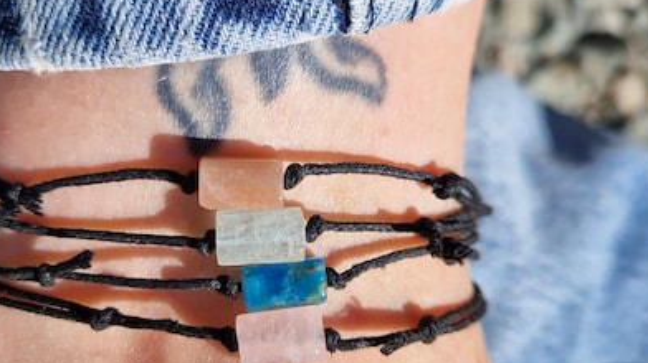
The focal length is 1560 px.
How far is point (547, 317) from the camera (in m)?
0.277
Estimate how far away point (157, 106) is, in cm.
21.2
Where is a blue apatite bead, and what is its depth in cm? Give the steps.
Position in the image: (283, 284)
Endpoints: (242, 289), (326, 279)
Apparent span = √((326 − 242)² + (289 − 279)²) = 85 px
Actual span ≈ 1.1 cm
Distance = focal length × actual span ÷ apparent span = 1560 × 1.1 ÷ 85 = 20.2 cm
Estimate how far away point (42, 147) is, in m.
0.215
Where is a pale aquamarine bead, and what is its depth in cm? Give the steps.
Position in the image: (260, 236)
Endpoints: (217, 240), (304, 233)
Apparent span = √((304 − 217)² + (240 − 233)²) = 87 px
Actual span ≈ 1.2 cm
Distance = focal length × actual span ÷ apparent span = 1560 × 1.2 ÷ 87 = 21.5 cm
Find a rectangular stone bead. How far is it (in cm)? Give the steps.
Position in the image: (281, 339)
Endpoints: (238, 345), (323, 332)
Apparent span = √((323 − 238)² + (345 − 332)²) = 86 px
Actual span ≈ 1.2 cm
Distance = focal length × actual span ÷ apparent span = 1560 × 1.2 ÷ 86 = 21.8 cm
